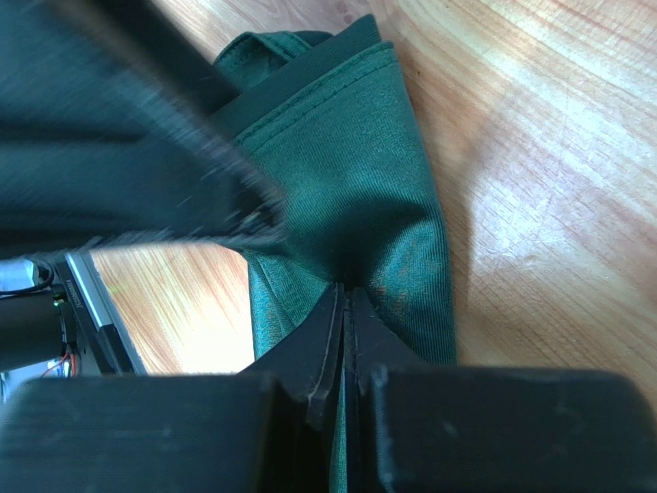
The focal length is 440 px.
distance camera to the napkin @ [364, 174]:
12cm.
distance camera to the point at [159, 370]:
30cm.
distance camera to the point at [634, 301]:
10cm.
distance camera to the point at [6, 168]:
8cm.
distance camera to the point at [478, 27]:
12cm.
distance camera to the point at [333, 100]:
12cm.
